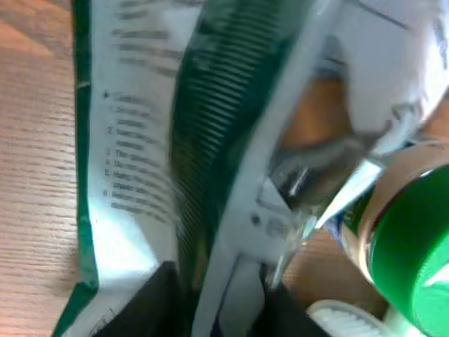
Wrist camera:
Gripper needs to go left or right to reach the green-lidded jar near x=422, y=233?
Right for the green-lidded jar near x=422, y=233.

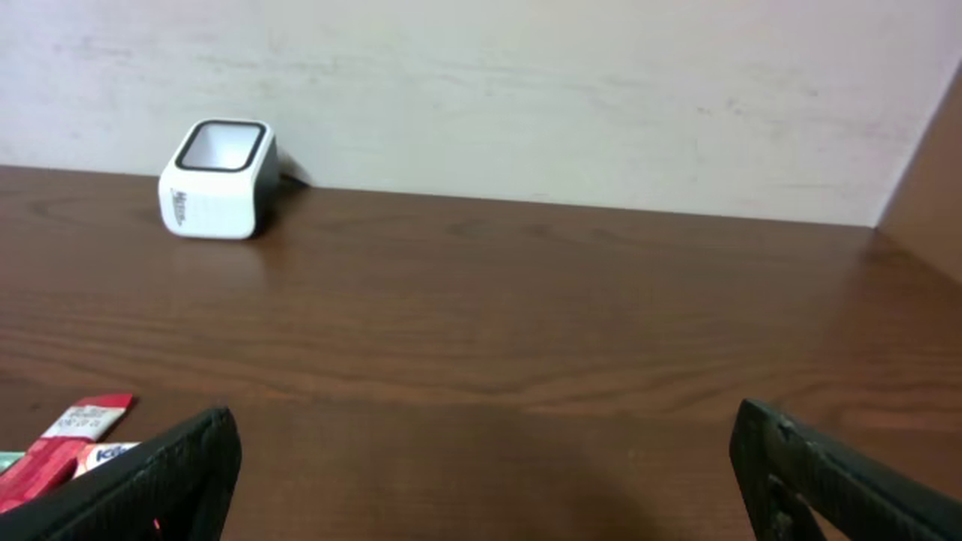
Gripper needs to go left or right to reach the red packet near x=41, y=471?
Left for the red packet near x=41, y=471.

